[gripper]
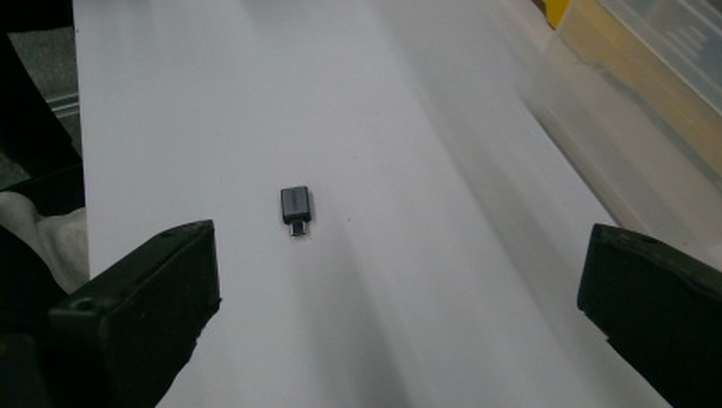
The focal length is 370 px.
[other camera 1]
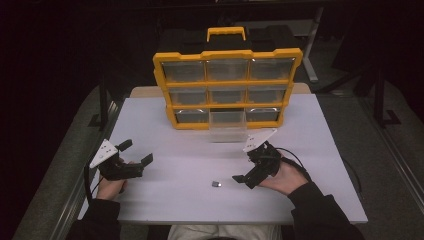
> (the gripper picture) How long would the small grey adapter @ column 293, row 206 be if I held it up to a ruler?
Roughly 2.7 cm.
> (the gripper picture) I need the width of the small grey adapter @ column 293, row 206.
I'd put it at 1.5 cm.
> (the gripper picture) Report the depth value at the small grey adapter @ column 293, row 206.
Close to 19.3 cm.
